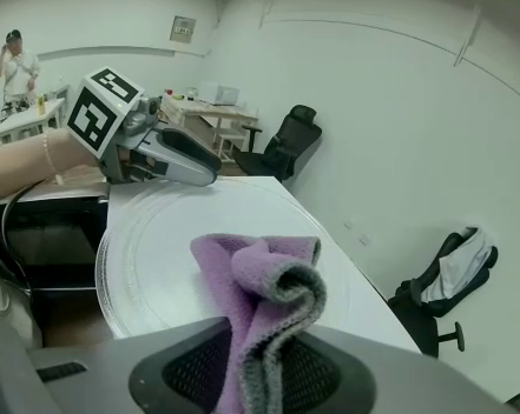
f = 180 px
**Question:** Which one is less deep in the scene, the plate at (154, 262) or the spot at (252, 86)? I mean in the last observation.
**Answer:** Going with the plate at (154, 262).

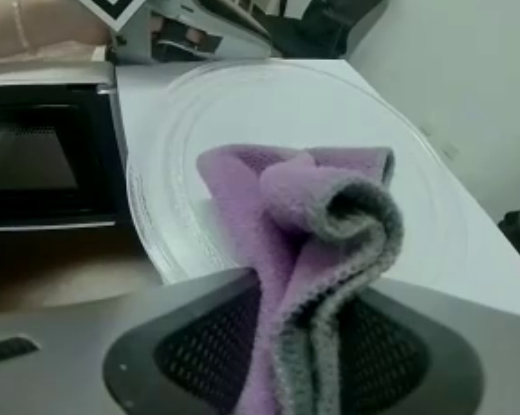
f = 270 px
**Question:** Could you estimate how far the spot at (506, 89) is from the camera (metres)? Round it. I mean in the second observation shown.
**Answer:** The camera is 1.0 m from the spot at (506, 89).

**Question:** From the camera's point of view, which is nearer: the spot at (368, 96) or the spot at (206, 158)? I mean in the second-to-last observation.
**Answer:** The spot at (206, 158) sits closer.

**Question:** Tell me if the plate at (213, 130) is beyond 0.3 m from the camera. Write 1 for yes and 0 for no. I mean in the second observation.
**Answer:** 0

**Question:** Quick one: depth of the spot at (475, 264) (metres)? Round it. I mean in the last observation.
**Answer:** Around 0.2 m.

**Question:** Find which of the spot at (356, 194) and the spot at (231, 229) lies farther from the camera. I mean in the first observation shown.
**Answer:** The spot at (356, 194) is more distant.

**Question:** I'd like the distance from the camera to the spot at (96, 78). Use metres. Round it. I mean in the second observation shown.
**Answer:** Looks like 0.2 m.

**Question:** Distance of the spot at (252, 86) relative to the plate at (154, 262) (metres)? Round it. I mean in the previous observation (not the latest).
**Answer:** My estimate is 3.1 m.

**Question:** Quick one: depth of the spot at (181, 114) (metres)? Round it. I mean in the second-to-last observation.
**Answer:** It's 1.7 m away.

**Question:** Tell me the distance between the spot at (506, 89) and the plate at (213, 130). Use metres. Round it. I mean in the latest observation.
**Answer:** About 1.7 m, straight-line.

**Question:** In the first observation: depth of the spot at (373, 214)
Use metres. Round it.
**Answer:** I'd say 1.5 m.

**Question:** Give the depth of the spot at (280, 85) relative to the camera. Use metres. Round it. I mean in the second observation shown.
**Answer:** About 0.2 m from the camera.

